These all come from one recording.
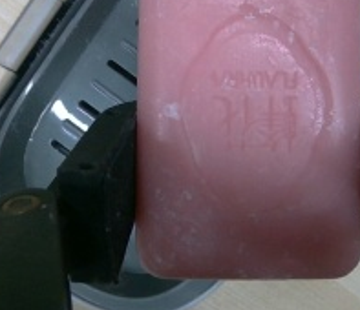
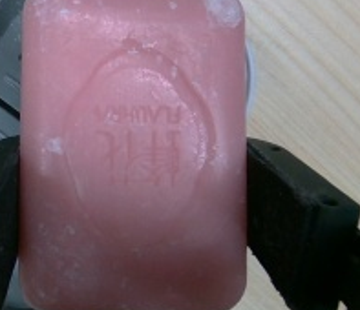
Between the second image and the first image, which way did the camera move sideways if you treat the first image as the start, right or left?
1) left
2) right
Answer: 2)
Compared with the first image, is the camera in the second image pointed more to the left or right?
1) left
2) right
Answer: 2)
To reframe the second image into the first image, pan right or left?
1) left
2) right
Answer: 1)
